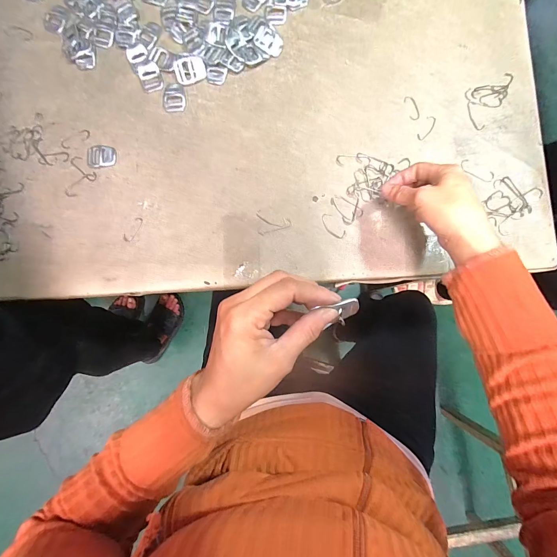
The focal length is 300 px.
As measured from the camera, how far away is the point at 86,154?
0.406m

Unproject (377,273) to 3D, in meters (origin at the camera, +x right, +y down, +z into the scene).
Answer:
(0.125, -0.007, 0.376)

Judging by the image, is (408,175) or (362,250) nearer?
(408,175)

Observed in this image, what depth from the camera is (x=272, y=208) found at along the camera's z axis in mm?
391

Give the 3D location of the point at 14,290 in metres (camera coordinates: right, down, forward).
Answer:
(-0.343, 0.015, 0.391)

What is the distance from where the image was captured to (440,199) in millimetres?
280

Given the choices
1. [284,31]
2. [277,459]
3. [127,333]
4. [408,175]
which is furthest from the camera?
[127,333]

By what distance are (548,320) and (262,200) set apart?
31.3 centimetres

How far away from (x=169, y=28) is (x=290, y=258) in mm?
367

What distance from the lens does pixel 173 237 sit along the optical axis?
1.274ft

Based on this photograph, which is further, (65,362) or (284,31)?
(65,362)

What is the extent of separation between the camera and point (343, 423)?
33.8 centimetres

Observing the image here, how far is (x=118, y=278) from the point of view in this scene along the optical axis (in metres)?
0.383

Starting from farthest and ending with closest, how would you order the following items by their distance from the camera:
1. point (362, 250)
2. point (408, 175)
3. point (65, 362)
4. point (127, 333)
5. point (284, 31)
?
point (127, 333), point (65, 362), point (284, 31), point (362, 250), point (408, 175)

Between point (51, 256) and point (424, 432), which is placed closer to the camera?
point (51, 256)

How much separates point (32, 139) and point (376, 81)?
0.471 meters

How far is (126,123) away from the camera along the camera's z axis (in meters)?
0.412

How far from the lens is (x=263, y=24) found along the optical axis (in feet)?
1.344

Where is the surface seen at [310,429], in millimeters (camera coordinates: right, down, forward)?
(34, 163, 321)

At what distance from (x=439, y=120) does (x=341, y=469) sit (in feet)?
1.425

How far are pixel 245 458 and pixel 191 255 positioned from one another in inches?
9.50

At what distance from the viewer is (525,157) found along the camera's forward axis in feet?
1.251

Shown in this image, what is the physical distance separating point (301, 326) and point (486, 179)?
0.342 meters
